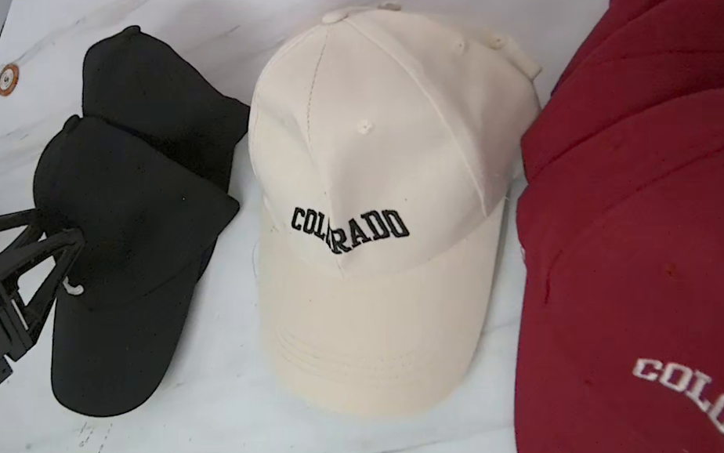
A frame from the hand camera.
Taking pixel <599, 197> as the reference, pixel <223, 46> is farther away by 23.0 cm.
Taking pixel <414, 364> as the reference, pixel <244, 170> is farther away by 10.6 cm.
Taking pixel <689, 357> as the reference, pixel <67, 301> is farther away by 17.1 cm.
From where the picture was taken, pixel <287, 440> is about 37.6 cm away.
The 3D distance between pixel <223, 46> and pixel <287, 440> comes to 31.6 cm.
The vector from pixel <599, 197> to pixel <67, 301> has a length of 38.6 cm.
